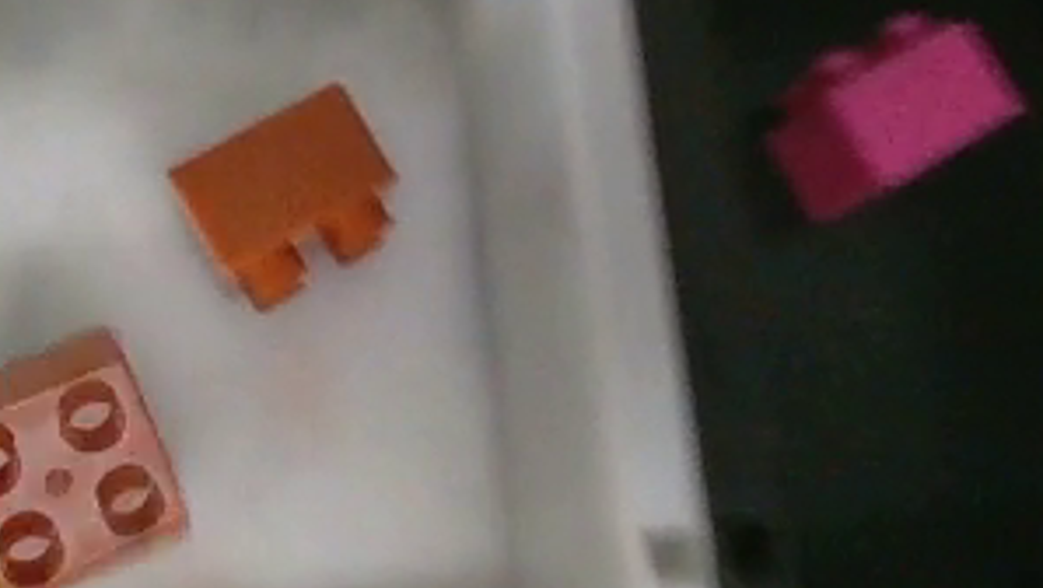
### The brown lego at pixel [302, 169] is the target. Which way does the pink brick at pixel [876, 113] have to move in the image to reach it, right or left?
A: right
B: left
B

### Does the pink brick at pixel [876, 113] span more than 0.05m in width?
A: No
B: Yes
A

